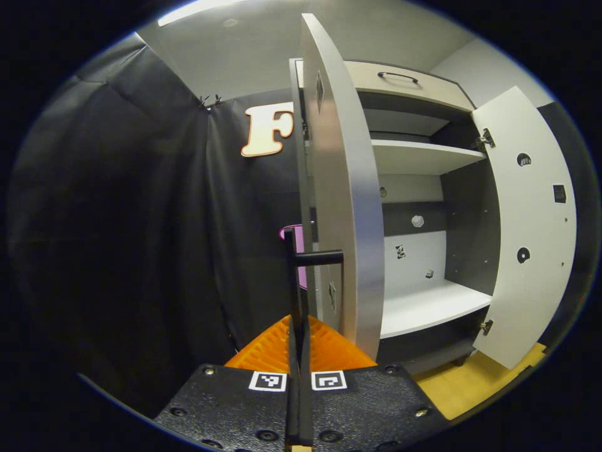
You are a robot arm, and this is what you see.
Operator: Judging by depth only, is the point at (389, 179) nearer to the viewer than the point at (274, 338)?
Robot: No.
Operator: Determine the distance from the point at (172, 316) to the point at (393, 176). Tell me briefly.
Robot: Close to 44.4 cm.
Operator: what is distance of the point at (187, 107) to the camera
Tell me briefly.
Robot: The depth is 28.9 cm.
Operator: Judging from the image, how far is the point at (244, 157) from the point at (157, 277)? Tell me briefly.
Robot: 29.8 cm or so.
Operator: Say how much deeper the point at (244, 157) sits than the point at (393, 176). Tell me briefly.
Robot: Estimated 7.6 cm.
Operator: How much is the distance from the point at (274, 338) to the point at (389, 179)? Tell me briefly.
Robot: About 30.0 cm.
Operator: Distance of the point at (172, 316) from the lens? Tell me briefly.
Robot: Estimated at 24.2 cm.
